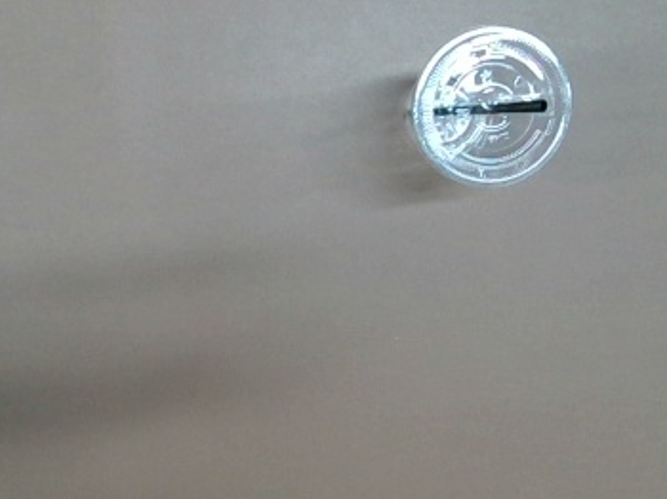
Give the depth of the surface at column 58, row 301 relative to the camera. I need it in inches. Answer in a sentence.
The distance from the camera to the surface at column 58, row 301 is 23.9 in.
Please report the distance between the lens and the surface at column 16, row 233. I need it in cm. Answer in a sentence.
The surface at column 16, row 233 has a depth from the camera of 59.5 cm.
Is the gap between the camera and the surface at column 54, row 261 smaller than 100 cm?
yep
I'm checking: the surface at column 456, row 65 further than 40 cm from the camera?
yep
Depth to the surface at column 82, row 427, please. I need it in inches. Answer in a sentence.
The surface at column 82, row 427 sits 24.6 in from the camera.
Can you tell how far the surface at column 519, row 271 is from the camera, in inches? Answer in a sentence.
The distance from the camera to the surface at column 519, row 271 is 24.7 in.
